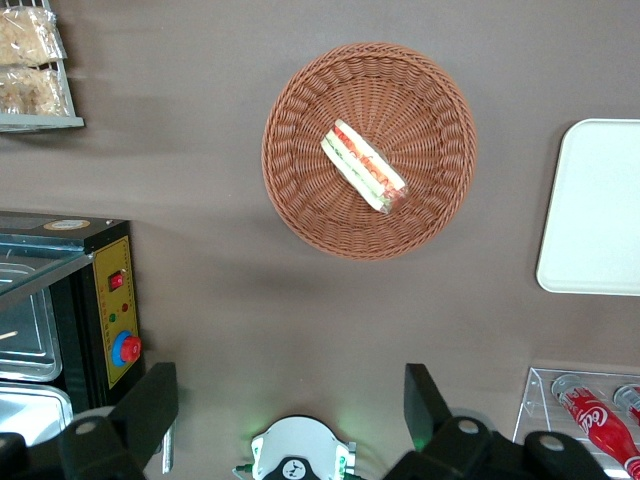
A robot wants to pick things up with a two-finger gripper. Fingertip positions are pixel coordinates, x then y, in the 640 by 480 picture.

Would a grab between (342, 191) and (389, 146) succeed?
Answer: Yes

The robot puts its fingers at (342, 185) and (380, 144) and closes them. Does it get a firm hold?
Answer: Yes

